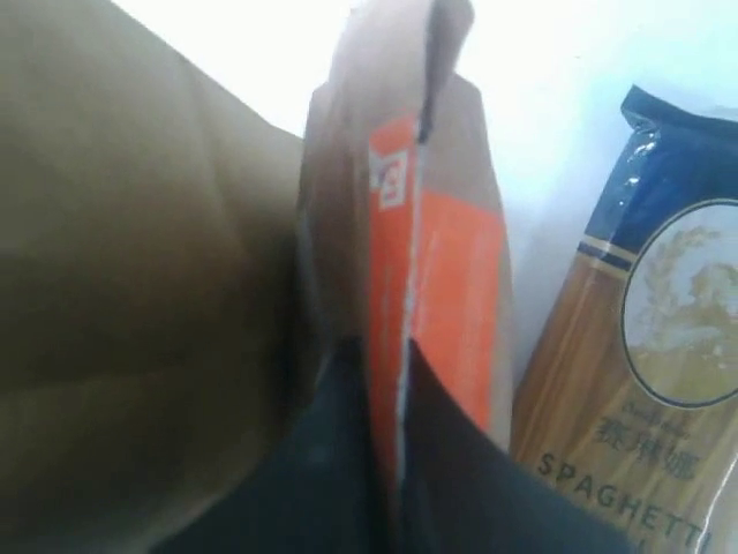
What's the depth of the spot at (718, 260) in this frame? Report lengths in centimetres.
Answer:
Around 21.5 centimetres
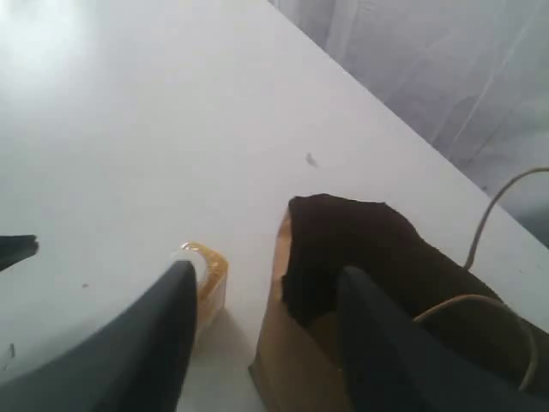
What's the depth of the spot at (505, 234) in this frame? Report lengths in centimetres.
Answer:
Around 63.7 centimetres
